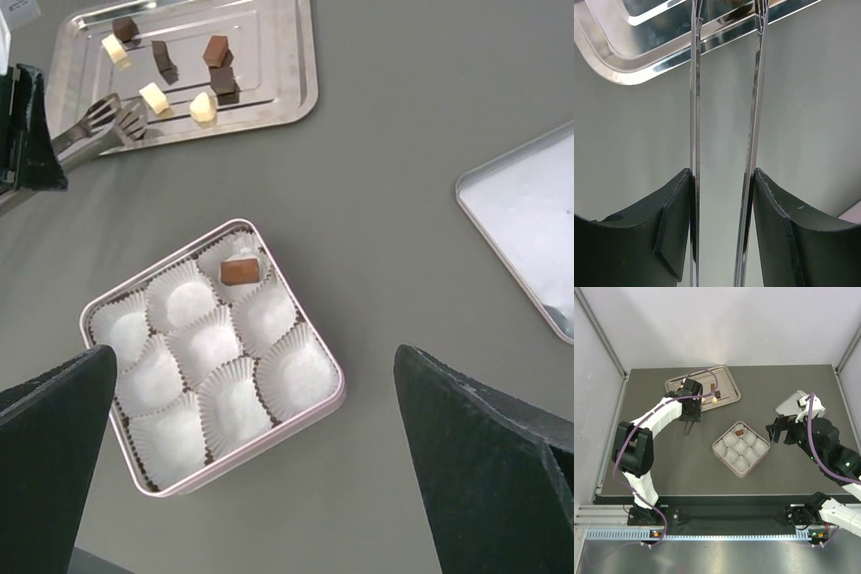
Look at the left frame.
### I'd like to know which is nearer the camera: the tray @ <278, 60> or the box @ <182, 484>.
the box

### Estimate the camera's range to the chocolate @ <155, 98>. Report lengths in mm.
547 mm

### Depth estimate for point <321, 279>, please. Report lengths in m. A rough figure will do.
0.45 m

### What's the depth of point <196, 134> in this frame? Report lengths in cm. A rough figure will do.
53 cm

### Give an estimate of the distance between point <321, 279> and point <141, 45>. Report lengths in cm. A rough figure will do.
42 cm

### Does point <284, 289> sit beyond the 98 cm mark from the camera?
no

